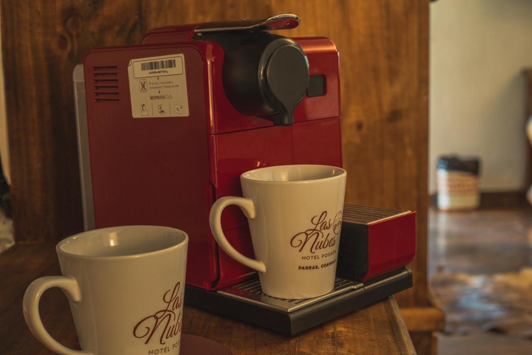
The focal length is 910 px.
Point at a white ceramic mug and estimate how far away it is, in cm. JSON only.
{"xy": [289, 226], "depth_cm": 70.4}
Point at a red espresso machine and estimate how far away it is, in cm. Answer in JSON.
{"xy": [207, 142], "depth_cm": 73.5}
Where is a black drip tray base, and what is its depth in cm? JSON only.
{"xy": [296, 309], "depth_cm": 70.1}
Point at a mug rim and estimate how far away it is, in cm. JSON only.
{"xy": [125, 256], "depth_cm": 61.9}
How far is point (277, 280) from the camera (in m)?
0.724
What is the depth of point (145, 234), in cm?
67.4
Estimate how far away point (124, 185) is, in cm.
80.5
